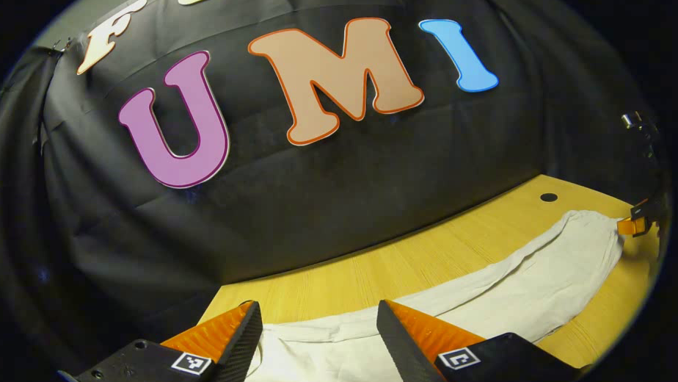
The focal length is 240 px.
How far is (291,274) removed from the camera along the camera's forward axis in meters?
0.537

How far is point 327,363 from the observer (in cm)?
24.2

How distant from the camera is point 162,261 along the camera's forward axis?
18.42 inches

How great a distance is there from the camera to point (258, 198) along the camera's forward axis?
478 mm

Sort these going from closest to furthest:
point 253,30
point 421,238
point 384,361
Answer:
1. point 384,361
2. point 253,30
3. point 421,238

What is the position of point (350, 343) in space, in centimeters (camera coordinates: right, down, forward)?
(2.2, 24.5, 26.9)

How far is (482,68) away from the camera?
47.5 cm

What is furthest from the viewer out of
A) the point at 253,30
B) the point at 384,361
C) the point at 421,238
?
the point at 421,238

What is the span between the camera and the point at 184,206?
0.454 metres

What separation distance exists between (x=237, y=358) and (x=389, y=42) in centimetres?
61.5

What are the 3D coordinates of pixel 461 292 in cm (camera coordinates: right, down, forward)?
(19.8, 17.5, 30.3)

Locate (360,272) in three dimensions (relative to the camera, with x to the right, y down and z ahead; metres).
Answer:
(0.049, 0.196, 0.470)

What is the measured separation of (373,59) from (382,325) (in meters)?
0.528

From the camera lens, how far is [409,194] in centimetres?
53.4

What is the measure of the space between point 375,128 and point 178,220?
1.672 ft

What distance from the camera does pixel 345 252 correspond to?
0.555 meters

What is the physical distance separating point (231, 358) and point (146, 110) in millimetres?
574

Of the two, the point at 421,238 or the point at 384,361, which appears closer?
the point at 384,361

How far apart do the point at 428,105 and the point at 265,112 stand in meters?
0.360

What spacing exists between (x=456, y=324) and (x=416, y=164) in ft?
1.268

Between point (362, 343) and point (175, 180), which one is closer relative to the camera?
point (362, 343)

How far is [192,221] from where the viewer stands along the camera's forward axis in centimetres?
46.7

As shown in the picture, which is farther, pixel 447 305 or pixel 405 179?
pixel 405 179
